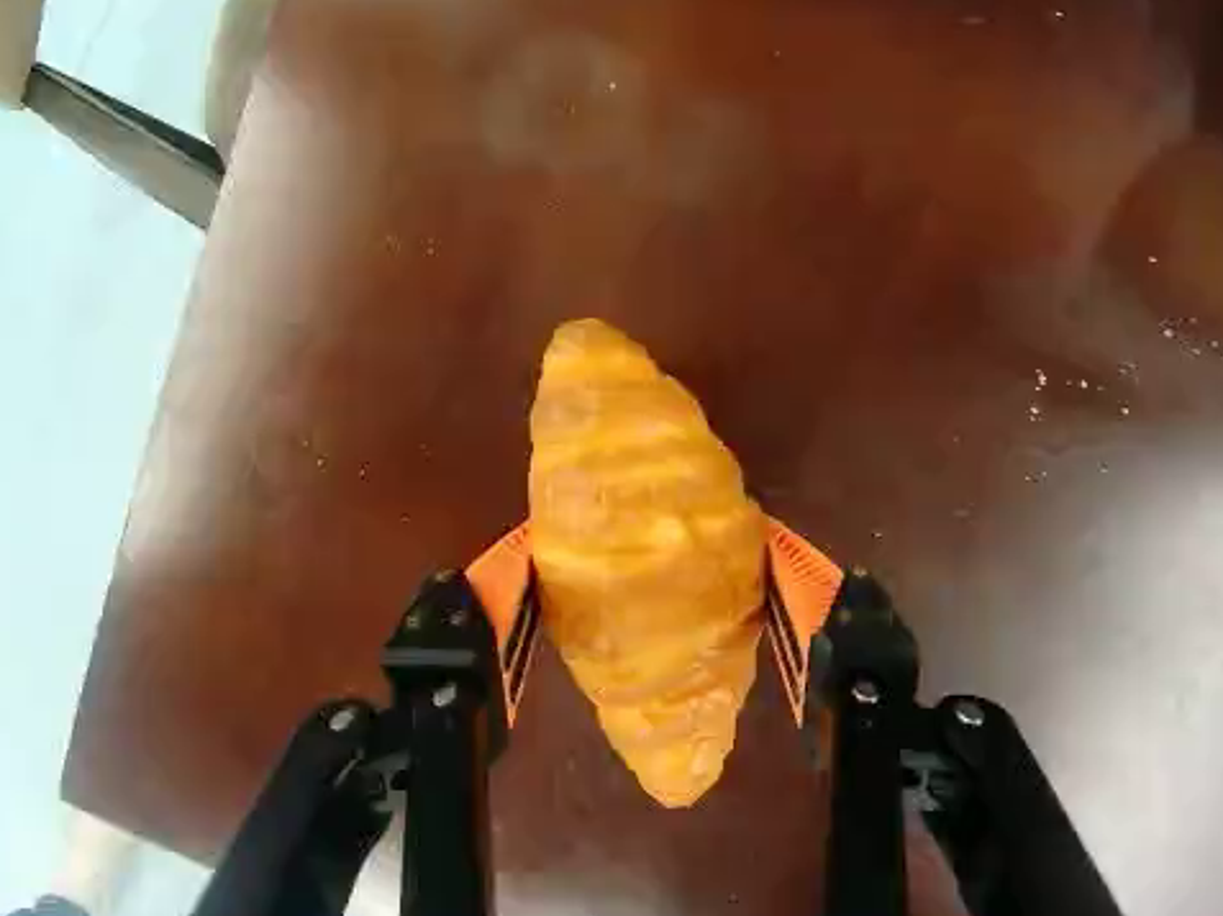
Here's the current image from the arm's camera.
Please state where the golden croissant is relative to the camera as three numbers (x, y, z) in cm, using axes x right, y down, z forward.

(-0.1, 2.0, 15.4)

